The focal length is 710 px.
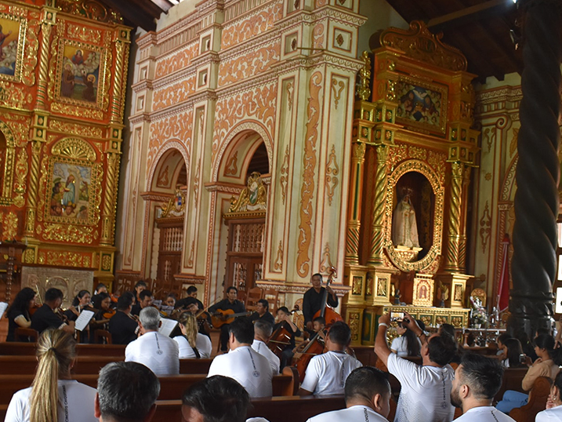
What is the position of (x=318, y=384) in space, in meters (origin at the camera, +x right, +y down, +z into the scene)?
(0.27, 1.26, 5.18)

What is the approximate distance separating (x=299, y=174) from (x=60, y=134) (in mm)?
8260

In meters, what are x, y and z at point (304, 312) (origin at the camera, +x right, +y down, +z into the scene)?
(0.36, 1.56, 10.97)

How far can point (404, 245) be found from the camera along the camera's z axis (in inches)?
576

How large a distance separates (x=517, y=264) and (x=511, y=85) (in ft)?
23.7

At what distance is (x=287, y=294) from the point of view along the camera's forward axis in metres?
13.2

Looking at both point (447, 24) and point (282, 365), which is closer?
point (282, 365)

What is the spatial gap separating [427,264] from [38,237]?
996 cm

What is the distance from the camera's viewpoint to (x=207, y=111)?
16270 millimetres

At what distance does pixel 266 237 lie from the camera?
45.8 ft

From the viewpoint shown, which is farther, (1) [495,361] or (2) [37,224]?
(2) [37,224]

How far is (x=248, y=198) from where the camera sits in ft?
50.9

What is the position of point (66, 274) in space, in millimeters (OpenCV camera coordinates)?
(-5283, 1552, 17372)

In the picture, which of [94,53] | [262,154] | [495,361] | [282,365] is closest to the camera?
[495,361]

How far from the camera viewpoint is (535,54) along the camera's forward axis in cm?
907

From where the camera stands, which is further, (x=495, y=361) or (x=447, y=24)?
(x=447, y=24)

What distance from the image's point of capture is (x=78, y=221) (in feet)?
62.4

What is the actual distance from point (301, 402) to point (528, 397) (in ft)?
6.31

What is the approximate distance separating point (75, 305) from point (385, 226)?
644cm

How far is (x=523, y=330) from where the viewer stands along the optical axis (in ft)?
28.6

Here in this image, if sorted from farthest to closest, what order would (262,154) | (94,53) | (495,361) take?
(94,53) → (262,154) → (495,361)

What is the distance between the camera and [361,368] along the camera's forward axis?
3.31m

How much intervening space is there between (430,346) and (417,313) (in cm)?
953
